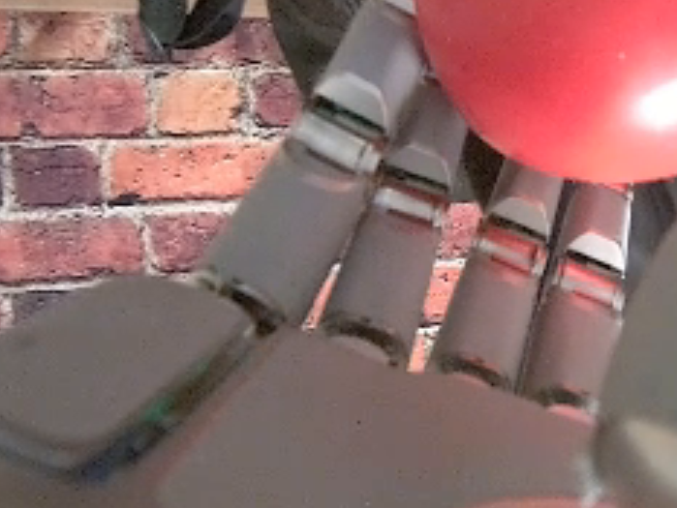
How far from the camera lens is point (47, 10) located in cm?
75.2

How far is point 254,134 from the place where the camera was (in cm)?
76.4

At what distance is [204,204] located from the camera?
2.550ft

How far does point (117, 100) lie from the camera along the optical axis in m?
0.773

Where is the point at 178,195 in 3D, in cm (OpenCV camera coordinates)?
(-16.1, -6.0, 77.9)

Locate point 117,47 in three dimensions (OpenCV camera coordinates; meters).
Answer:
(-0.219, -0.203, 0.766)

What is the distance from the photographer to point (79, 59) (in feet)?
2.527

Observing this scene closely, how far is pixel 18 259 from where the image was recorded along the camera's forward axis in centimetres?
80.0

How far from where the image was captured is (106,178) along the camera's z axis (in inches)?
30.85

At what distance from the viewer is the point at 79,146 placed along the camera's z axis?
78.1 cm

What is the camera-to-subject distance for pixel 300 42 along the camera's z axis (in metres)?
0.345
